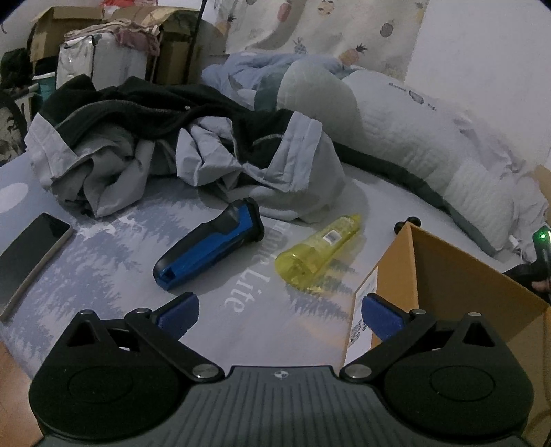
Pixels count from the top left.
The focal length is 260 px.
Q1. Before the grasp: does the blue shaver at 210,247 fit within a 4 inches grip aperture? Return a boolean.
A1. True

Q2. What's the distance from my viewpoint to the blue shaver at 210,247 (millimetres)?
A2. 247 millimetres, roughly.

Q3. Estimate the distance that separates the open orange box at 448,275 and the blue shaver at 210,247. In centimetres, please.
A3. That's roughly 25 centimetres.

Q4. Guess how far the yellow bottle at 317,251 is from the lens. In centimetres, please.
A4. Close to 28 centimetres.

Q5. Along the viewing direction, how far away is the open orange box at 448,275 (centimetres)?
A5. Roughly 23 centimetres.

